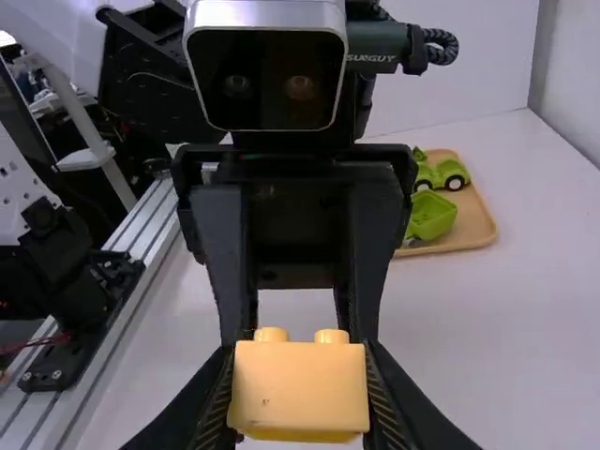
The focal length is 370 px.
The depth of the block seen at (x=300, y=388) is 3.3 inches.
Point (x=548, y=96) appears at a camera distance of 27.6 inches.
From the viewpoint of this photo, point (x=580, y=23) is 22.8 inches away.
The estimated distance from point (x=580, y=23) to point (x=39, y=254) is 32.2 inches.
Relative to the camera, point (x=124, y=37) sits at a depth of 7.4 inches.
Relative to the camera, point (x=156, y=402) sits at a depth of 15.8 inches.
Straight-line distance, the block seen at (x=300, y=388) to point (x=124, y=37): 7.6 inches.
